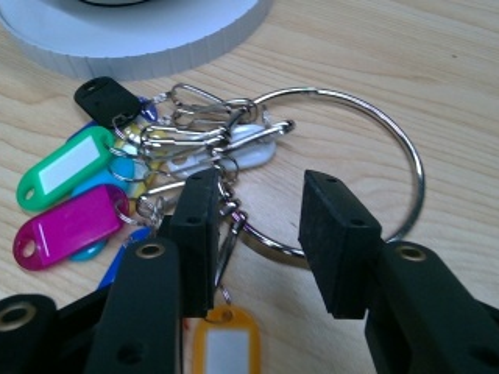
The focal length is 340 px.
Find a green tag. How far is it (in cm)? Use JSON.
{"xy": [81, 158], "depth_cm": 13.8}
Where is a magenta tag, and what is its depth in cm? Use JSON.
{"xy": [83, 220], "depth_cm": 12.9}
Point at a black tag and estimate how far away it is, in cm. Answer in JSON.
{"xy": [103, 98], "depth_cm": 15.8}
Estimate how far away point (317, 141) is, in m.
0.154
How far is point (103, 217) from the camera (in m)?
0.128
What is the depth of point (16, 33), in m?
0.175
